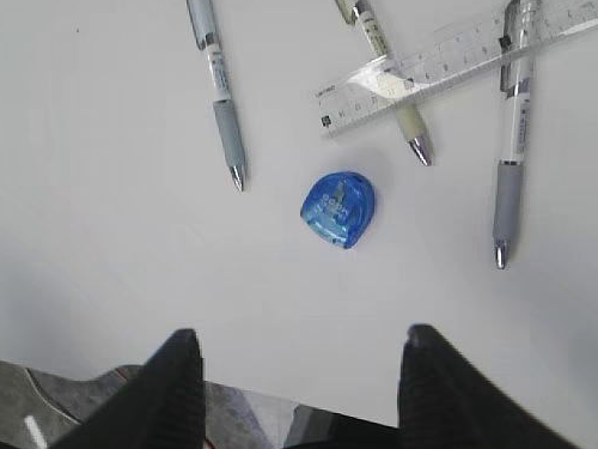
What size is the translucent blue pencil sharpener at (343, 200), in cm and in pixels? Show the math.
Real span: about 4.1 cm
Endpoints: (322, 236), (359, 174)
Apparent span = sqrt((359 - 322)^2 + (236 - 174)^2) = 72 px
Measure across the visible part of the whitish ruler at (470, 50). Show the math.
Real span: about 2.9 cm
Endpoints: (458, 23), (481, 72)
Apparent span = sqrt((481 - 458)^2 + (72 - 23)^2) = 54 px
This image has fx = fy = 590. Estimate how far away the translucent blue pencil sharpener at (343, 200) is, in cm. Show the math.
Depth = focal length * real span / apparent span = 590 * 4.1 / 72 = 33.6 cm
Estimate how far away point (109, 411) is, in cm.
8.5
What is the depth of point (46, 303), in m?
0.466
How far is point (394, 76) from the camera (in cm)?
31.2
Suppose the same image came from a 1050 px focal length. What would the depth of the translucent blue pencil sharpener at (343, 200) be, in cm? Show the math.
Depth = focal length * real span / apparent span = 1050 * 4.1 / 72 = 59.8 cm
